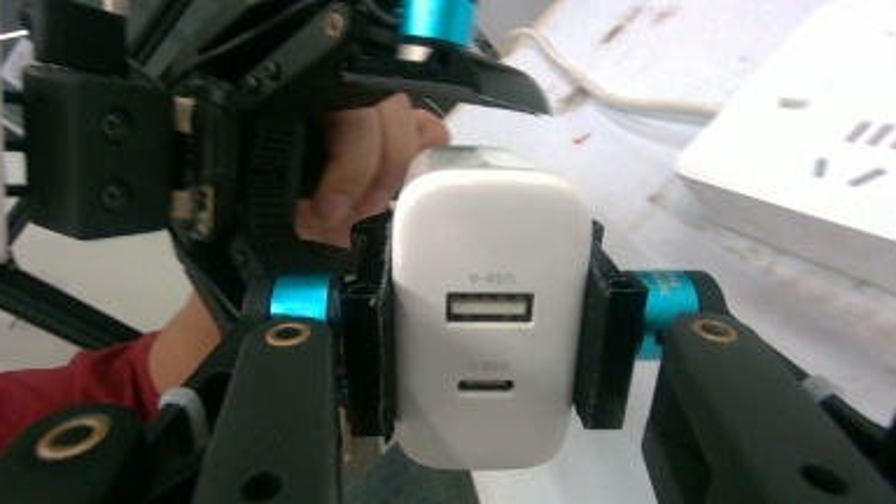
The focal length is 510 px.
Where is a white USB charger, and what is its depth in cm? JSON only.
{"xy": [486, 234], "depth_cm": 8.7}
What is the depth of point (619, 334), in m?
0.086
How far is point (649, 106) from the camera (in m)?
0.278
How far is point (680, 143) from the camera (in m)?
0.251
